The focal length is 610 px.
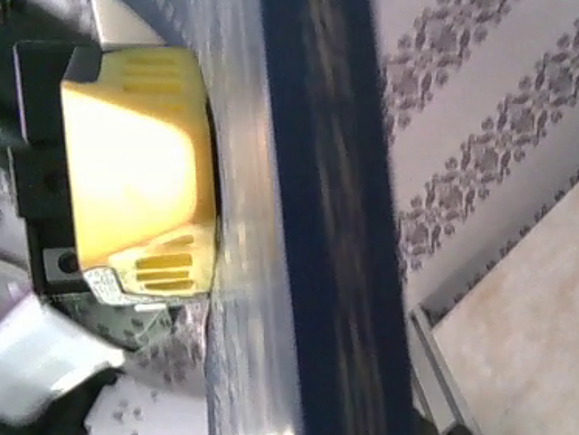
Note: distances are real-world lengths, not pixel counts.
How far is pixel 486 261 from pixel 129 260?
68.3cm

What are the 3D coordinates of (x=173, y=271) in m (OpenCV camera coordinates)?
(-0.022, 0.010, 0.120)

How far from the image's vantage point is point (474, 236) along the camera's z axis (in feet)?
2.379

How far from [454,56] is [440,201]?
16.3 centimetres

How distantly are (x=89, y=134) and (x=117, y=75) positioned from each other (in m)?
0.013

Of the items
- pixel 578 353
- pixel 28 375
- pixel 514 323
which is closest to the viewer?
pixel 28 375

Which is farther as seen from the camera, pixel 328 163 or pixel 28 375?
pixel 28 375

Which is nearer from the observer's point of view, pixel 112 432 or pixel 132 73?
pixel 132 73

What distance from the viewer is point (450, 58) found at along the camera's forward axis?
2.145 feet

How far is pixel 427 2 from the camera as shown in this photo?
2.082 ft

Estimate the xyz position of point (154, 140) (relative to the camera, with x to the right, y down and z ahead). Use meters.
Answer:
(-0.022, -0.012, 0.105)

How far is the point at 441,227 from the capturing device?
72.0cm

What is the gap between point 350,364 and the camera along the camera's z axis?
0.149ft

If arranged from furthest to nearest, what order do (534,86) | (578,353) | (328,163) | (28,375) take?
(534,86), (578,353), (28,375), (328,163)

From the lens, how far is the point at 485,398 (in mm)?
552

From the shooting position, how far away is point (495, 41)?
0.650m

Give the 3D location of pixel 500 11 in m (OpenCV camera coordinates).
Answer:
(0.224, -0.218, 0.640)

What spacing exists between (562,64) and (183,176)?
0.664 metres

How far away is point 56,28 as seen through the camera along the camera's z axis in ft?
0.803

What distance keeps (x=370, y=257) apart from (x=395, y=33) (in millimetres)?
636

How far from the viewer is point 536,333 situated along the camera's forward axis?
0.549 metres

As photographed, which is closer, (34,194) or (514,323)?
(34,194)

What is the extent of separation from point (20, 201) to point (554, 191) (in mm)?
666
